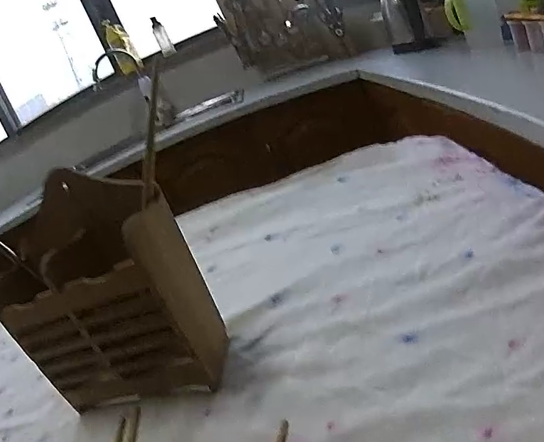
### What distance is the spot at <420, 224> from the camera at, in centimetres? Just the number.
40.5

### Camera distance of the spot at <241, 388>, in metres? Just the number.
0.292

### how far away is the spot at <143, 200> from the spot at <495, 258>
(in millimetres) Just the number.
269

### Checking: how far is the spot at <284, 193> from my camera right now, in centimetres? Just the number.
57.1

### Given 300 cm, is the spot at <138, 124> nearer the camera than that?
yes

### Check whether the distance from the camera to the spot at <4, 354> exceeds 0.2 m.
yes

